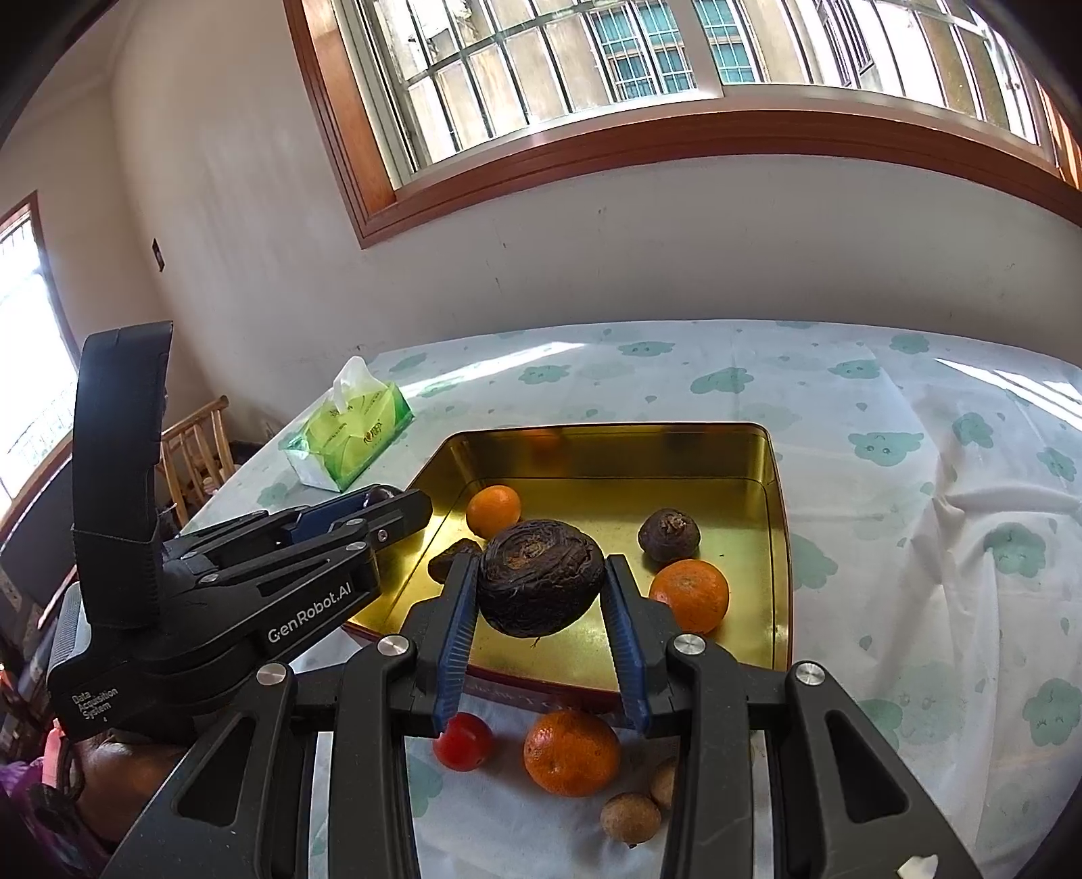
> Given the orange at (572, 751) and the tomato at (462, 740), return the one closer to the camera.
orange
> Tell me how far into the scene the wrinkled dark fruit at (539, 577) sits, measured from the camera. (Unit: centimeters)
10.5
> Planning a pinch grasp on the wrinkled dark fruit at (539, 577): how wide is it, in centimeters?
3.5
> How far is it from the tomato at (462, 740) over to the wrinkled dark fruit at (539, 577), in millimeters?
116
